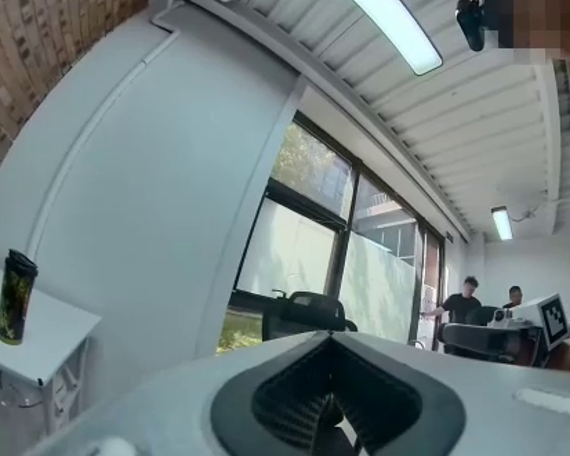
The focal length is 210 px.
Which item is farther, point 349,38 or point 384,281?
point 384,281

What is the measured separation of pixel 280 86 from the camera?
1.36 metres

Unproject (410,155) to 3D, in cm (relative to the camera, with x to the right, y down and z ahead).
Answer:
(136.1, -82.1, 196.8)

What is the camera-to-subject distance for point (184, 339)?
898mm

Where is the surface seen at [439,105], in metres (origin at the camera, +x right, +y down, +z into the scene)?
(1.337, -1.128, 1.393)

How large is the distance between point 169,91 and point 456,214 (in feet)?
11.99

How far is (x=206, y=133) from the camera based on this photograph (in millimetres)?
1082

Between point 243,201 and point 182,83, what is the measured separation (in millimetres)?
779

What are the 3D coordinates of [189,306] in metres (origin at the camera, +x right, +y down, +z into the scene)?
(-0.457, 0.362, 0.939)

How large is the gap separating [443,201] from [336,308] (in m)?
2.42

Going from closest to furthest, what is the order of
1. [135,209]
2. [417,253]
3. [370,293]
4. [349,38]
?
[135,209]
[349,38]
[370,293]
[417,253]

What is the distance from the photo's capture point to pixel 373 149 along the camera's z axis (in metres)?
1.87

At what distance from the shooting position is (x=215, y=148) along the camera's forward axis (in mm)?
1101

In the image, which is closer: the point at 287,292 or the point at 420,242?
the point at 287,292

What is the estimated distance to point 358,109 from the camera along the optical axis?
159.9cm

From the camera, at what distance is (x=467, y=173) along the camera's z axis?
1.92 meters

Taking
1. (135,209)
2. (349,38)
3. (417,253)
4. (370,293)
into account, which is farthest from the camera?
(417,253)

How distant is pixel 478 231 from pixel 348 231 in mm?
3140

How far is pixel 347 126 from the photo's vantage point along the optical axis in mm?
1725

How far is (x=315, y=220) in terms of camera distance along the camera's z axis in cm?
174.7

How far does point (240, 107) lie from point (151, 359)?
1.42 metres

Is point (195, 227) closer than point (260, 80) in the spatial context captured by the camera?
Yes

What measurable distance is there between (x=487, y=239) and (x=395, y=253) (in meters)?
2.24
